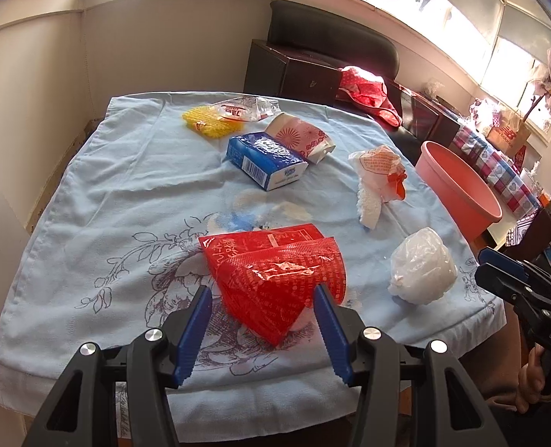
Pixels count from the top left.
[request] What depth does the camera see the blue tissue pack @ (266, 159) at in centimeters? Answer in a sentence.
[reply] The blue tissue pack @ (266, 159) sits 23.1 centimetres from the camera.
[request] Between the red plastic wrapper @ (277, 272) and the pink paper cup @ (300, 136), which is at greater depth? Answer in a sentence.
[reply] Between the pink paper cup @ (300, 136) and the red plastic wrapper @ (277, 272), the one that lies farther from the camera is the pink paper cup.
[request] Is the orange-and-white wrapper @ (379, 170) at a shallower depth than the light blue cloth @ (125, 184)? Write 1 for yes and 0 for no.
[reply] 0
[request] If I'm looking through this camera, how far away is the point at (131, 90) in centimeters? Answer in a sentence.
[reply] The point at (131, 90) sits 100.6 centimetres from the camera.
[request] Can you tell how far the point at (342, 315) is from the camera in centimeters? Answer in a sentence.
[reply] Looking through the camera, the point at (342, 315) is about 9.1 centimetres away.
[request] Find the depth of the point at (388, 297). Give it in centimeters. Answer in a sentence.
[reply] The range from the camera to the point at (388, 297) is 17.9 centimetres.
